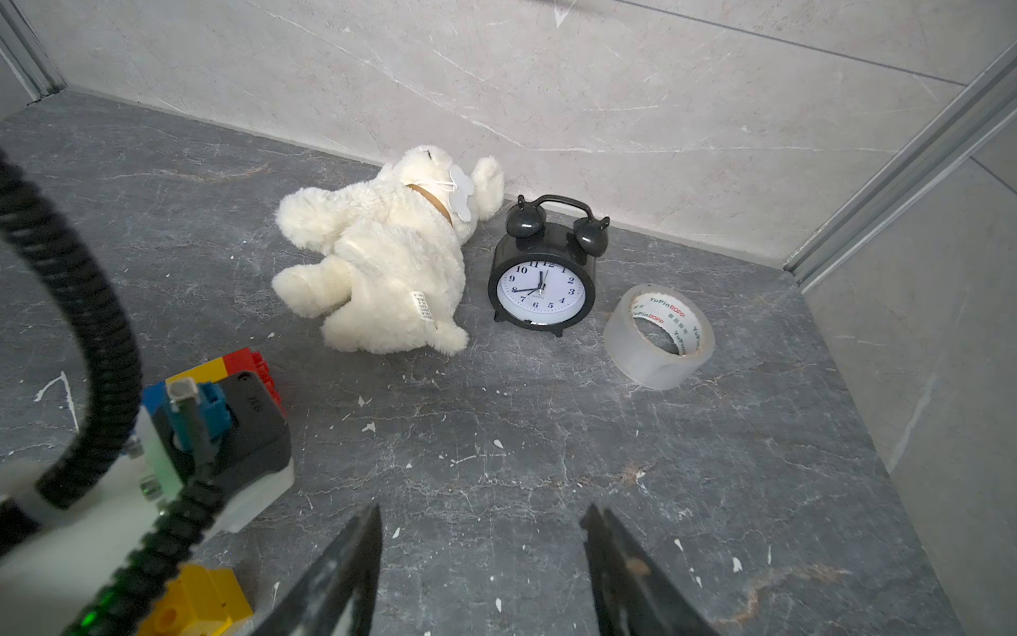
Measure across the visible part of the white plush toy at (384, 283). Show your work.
Physical span ≈ 19.6 cm
Opposite edges: (381, 353), (391, 163)
Apparent span = √((391 − 381)² + (353 − 163)²) = 190 px
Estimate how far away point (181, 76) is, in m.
0.504
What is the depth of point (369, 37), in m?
0.430
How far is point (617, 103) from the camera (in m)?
0.431
